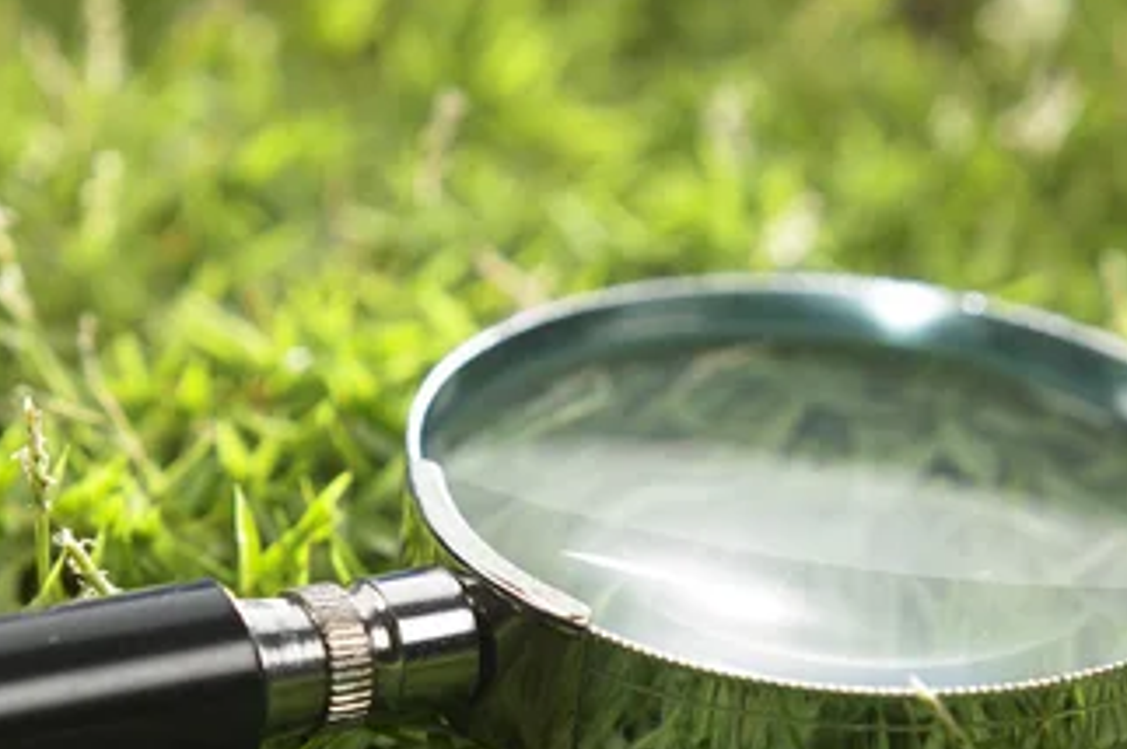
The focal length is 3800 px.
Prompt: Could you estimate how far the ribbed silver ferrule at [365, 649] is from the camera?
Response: Around 31.6 centimetres.

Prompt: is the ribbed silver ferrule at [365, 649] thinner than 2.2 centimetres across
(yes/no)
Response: Yes.

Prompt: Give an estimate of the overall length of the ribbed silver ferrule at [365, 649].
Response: Around 1.8 centimetres.

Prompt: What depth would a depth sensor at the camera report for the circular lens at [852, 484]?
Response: Around 35.1 centimetres.

